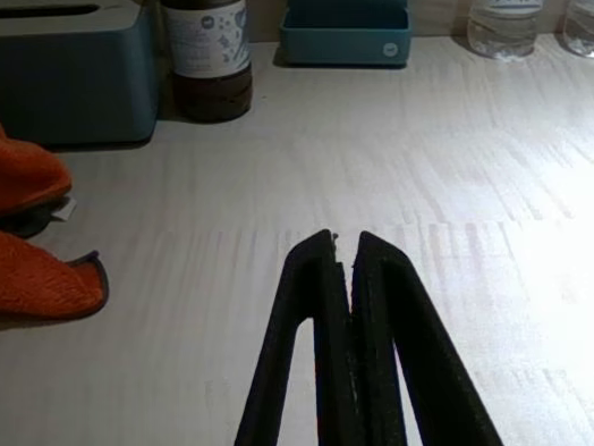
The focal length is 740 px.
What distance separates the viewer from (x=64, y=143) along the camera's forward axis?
1.823ft

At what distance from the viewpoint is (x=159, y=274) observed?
1.414 ft

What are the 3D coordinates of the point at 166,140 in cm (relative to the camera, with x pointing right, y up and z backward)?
(-10.2, 6.3, -57.4)

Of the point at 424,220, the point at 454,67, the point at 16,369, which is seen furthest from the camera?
the point at 454,67

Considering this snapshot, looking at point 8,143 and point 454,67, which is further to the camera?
point 454,67

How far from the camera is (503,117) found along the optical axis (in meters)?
0.59

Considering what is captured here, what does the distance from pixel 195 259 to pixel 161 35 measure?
0.25 m

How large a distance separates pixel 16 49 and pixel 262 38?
0.928 ft

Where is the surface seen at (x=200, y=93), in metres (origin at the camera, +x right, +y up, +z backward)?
(-0.076, 0.099, -0.580)

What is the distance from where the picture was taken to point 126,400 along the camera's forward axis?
349 mm

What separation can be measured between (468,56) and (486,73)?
43 mm

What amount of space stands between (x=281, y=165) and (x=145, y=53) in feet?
0.42

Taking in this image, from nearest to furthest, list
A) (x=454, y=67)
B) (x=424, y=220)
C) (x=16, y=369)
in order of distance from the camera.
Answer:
(x=16, y=369) < (x=424, y=220) < (x=454, y=67)

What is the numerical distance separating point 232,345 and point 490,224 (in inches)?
7.45

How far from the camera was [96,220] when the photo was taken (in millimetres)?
480

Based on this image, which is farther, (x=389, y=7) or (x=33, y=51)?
(x=389, y=7)

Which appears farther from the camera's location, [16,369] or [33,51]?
[33,51]

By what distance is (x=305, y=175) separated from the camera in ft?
1.72

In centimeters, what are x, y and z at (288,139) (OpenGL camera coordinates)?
(-0.7, 6.3, -57.1)

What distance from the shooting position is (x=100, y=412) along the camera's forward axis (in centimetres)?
34.3

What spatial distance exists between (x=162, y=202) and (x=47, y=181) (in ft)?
0.25

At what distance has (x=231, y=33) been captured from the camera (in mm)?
561

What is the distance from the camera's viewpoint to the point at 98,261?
43.1 centimetres
